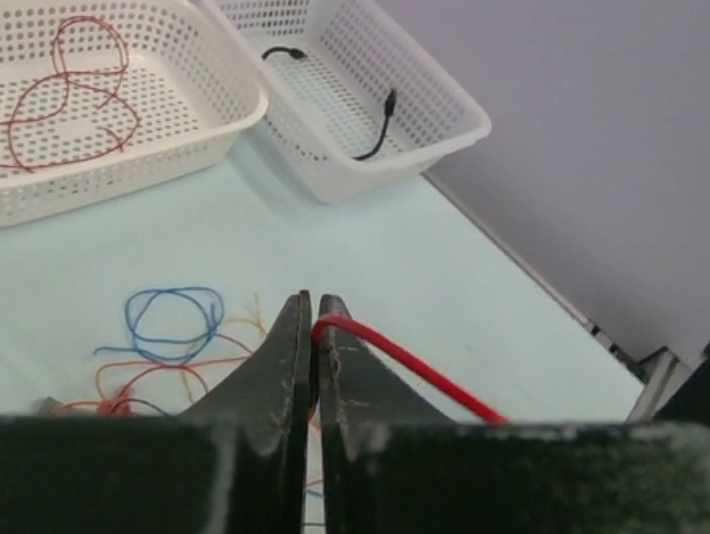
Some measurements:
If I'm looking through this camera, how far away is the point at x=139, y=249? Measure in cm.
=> 57.7 centimeters.
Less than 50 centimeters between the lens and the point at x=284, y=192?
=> No.
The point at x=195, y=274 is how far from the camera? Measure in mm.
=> 586 millimeters.
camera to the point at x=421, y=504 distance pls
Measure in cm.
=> 3.3 centimeters.
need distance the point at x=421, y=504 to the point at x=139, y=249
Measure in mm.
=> 583 millimeters.
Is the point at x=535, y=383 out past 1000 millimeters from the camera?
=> No.
